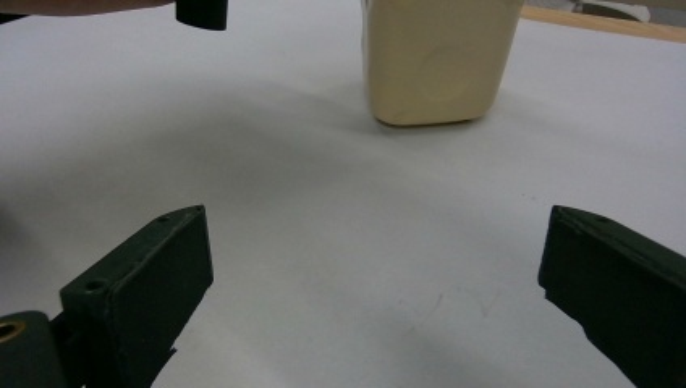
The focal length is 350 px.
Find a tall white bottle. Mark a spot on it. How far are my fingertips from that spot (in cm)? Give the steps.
Where the fingertips would meet: at (370, 214), depth ≈ 11.2 cm
Tall white bottle: at (437, 42), depth ≈ 18.9 cm
Ahead = object depth − fingertip depth = 18.9 − 11.2 = 7.7 cm
Right of the fingertips ≈ 4.2 cm
Down from the fingertips ≈ -8.8 cm
Distance = √(ahead² + right² + down²) = √(7.7² + 4.2² + (-8.8)²) = 12.4 cm
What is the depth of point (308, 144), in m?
0.230
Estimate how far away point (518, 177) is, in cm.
19.7
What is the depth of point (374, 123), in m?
0.241
